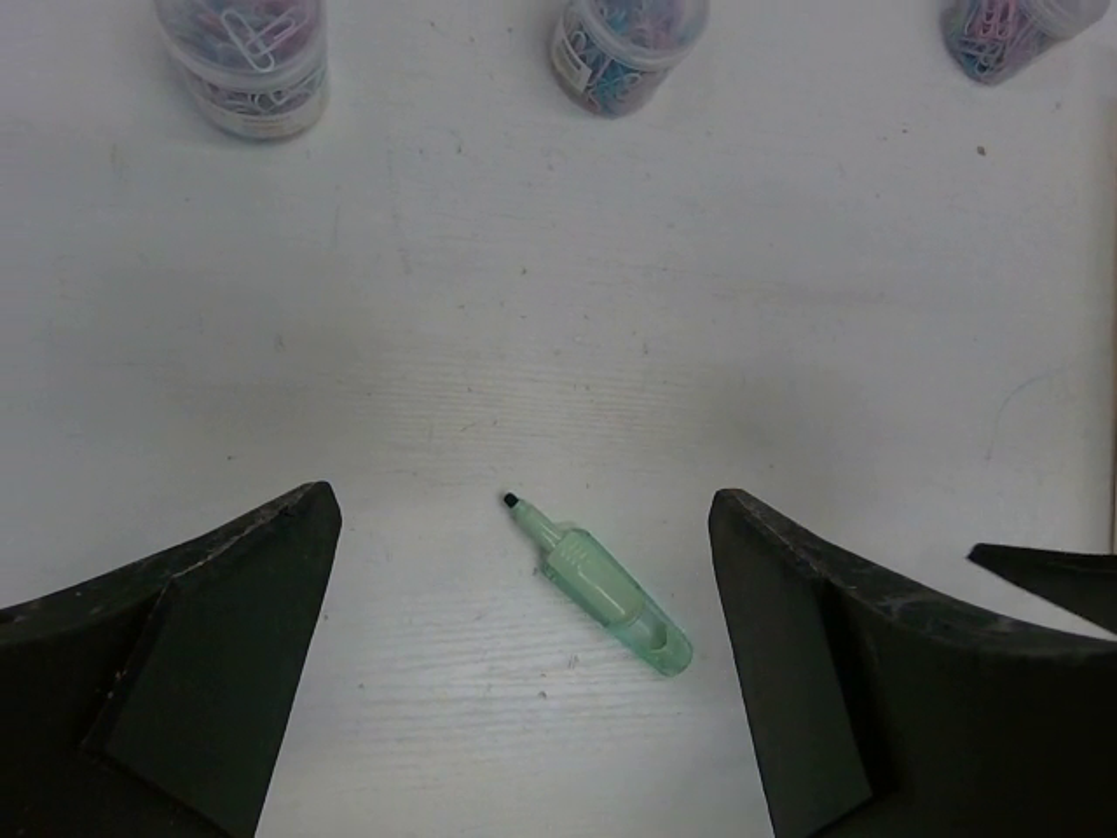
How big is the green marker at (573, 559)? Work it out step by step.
Actual size ~ 11.6 cm
Edge pixels: (504, 499), (688, 660)
Size in pixels = sqrt((688 - 504)**2 + (660 - 499)**2) = 244 px
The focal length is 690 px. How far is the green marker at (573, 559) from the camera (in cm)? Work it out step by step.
Depth = focal length * actual size / size in pixels = 690 * 11.6 / 244 = 32.8 cm
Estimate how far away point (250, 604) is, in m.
0.11
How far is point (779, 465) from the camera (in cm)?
34.8
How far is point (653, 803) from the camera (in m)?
0.32
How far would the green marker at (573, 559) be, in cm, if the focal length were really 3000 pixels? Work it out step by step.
Depth = focal length * actual size / size in pixels = 3000 * 11.6 / 244 = 142.6 cm
